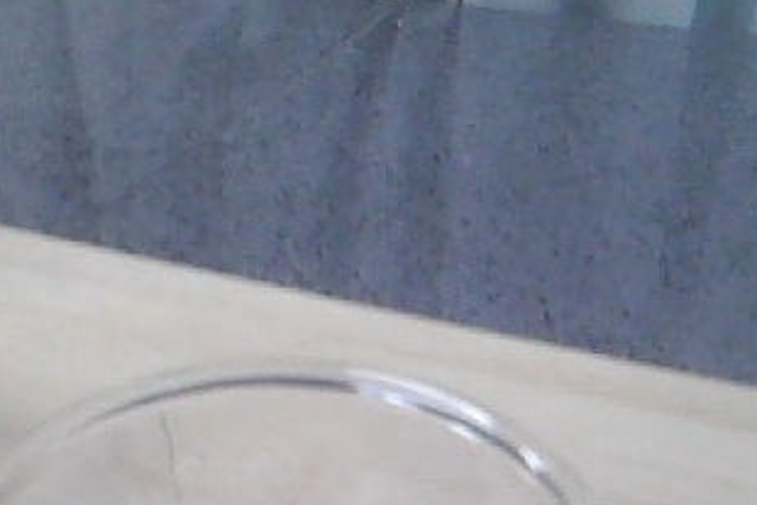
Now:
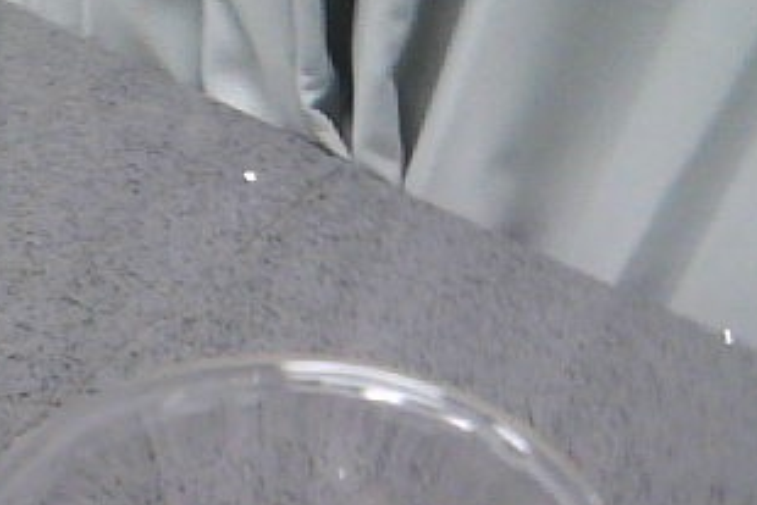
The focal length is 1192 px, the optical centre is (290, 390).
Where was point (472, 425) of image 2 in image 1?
moved
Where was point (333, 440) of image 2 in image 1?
moved
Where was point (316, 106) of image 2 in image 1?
out of view
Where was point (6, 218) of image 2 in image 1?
[102, 66]
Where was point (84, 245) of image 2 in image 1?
[177, 71]
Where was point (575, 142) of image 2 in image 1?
out of view
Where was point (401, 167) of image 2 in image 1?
out of view
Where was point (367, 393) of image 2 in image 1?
moved
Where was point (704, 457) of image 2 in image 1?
out of view
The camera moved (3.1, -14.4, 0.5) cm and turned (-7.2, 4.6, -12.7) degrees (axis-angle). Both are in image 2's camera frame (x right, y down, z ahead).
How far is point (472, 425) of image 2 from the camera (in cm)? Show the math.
Same point in image 1: it moved, so can't triangulate
Depth ≈ 10.3 cm
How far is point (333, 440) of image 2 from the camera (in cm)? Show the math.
Same point in image 1: it moved, so can't triangulate
Depth ≈ 10.6 cm
